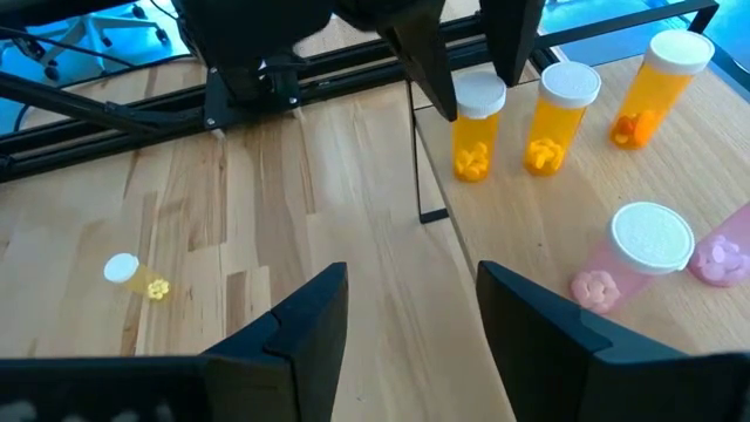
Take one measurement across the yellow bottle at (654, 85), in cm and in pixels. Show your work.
True size ≈ 2.5 cm
Endpoints: (637, 73), (675, 101)
Size in the image = sqrt((675 - 637)^2 + (101 - 73)^2) = 47 px
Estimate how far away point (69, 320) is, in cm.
37.6
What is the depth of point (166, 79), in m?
0.573
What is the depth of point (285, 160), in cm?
45.6
